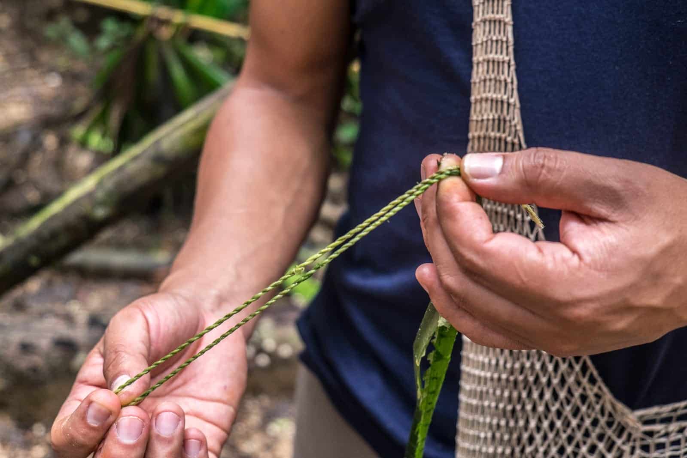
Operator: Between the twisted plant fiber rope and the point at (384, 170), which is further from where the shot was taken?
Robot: The point at (384, 170)
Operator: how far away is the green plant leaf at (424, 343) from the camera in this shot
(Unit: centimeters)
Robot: ~47.3 cm
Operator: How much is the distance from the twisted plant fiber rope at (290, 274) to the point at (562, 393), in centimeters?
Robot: ~15.7 cm
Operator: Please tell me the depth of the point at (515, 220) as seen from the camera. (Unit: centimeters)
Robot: ~51.1 cm
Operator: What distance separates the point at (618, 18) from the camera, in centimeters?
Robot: ~48.0 cm
